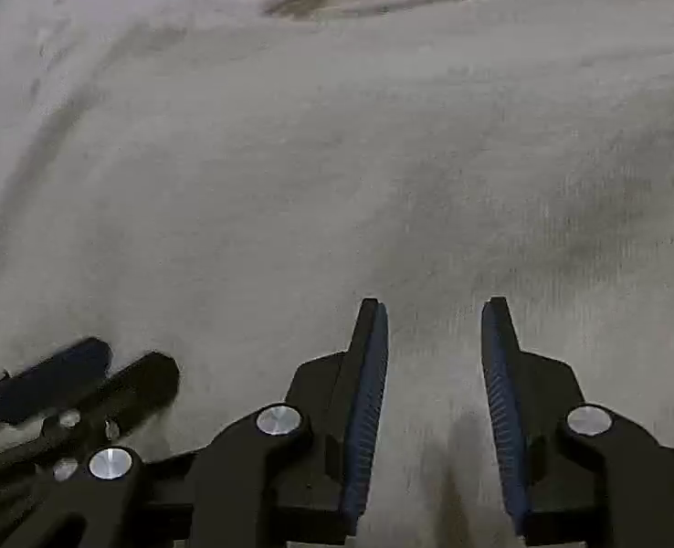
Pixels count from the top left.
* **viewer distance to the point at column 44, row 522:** 2.6 inches.
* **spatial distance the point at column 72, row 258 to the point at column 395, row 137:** 6.8 inches.
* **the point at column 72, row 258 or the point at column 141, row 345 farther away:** The point at column 72, row 258.
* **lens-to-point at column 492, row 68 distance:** 7.4 inches.
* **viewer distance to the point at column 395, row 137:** 7.7 inches.
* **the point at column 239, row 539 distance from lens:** 2.5 inches.
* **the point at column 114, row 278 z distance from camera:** 9.3 inches.
